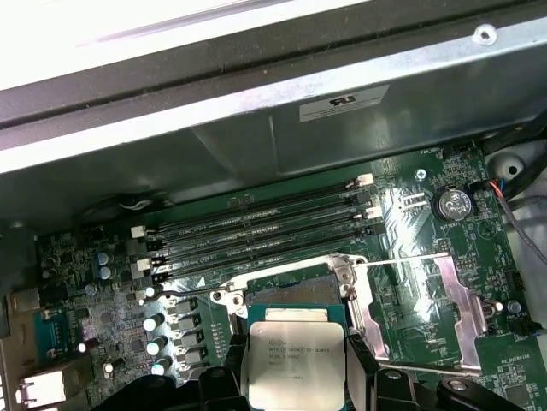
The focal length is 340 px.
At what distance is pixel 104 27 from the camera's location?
25.9cm

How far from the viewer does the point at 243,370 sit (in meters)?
0.14

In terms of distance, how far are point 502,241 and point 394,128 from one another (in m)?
0.12

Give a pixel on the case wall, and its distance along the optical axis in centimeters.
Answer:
(342, 111), 12.4 centimeters

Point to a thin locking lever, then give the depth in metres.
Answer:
(402,258), 0.218 metres

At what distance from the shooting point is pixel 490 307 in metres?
0.20

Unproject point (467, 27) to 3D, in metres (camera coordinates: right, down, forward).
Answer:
(0.043, -0.041, 0.074)

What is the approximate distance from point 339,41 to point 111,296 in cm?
21.3

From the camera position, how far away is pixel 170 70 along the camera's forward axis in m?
0.07

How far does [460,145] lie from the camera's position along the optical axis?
0.723ft

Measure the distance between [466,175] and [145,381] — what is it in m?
0.22

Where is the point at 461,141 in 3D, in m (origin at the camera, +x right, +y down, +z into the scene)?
(0.124, -0.045, 0.221)

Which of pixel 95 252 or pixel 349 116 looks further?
pixel 95 252

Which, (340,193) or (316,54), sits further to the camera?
(340,193)

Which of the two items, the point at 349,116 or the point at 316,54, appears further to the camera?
the point at 349,116

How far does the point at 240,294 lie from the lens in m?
0.21

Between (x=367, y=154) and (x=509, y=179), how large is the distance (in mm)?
107

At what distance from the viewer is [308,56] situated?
0.247 feet

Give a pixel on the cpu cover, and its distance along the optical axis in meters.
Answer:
(460, 299), 0.166 meters

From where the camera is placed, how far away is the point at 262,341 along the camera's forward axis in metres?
0.15
